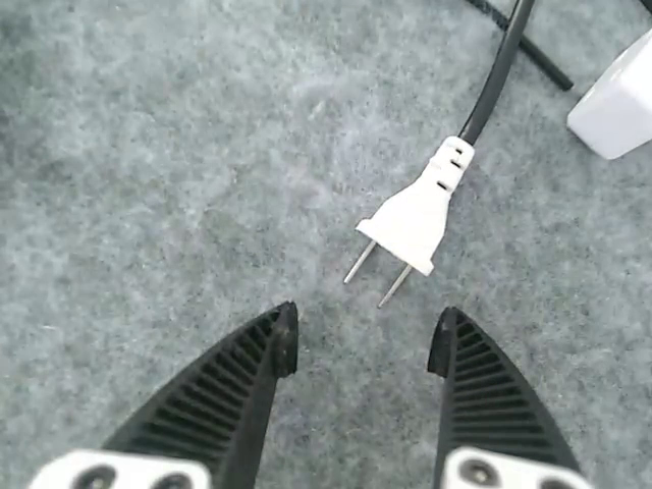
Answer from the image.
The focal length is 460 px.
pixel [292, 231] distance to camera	13.1 cm
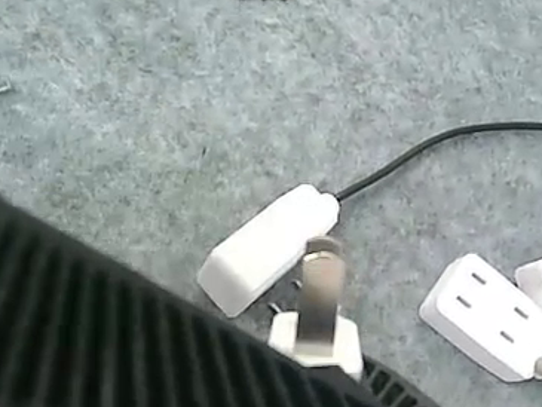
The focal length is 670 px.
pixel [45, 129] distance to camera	25.2 cm
